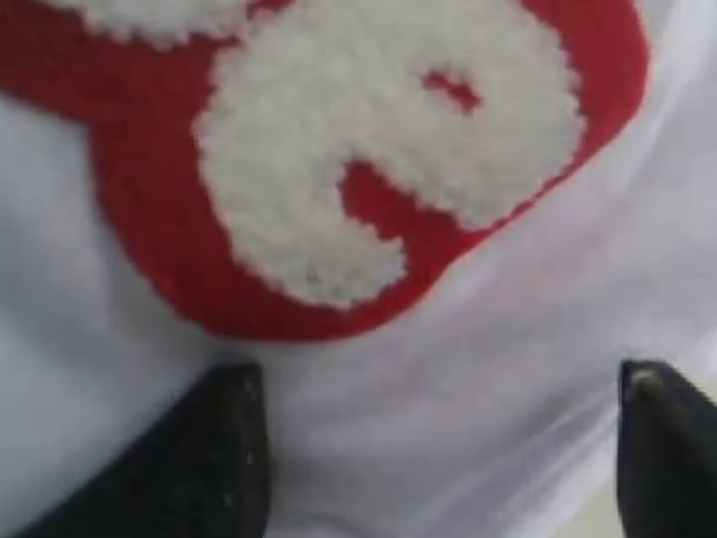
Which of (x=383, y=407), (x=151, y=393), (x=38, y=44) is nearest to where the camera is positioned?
(x=38, y=44)

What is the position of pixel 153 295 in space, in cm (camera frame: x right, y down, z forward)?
(-2.3, 0.3, 10.3)

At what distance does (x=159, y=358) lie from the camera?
0.108 meters

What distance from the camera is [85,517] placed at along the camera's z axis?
85mm

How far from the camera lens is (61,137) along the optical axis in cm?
9.0

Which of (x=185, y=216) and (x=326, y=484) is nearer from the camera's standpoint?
(x=185, y=216)

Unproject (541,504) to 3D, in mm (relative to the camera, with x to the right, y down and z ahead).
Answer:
(34, 43, 166)

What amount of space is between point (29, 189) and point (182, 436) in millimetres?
30

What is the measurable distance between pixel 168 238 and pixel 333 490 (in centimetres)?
5.8

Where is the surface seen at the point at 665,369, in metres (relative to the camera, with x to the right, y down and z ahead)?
(0.038, 0.012, 0.109)

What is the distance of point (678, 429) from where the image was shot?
95 millimetres

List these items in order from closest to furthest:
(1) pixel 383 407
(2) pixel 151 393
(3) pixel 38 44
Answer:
(3) pixel 38 44, (2) pixel 151 393, (1) pixel 383 407

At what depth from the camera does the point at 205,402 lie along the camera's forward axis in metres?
0.106

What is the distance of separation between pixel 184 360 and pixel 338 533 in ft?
0.162

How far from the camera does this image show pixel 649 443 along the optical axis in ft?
0.338

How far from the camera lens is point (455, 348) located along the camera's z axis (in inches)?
5.32

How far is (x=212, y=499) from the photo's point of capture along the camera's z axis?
3.93 inches

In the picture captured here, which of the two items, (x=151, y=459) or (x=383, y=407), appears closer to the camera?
(x=151, y=459)

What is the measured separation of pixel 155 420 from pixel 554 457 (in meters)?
0.077

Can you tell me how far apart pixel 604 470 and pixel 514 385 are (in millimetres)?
42

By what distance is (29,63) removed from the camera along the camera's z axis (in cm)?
8.4

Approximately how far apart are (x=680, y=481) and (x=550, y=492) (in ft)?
0.241
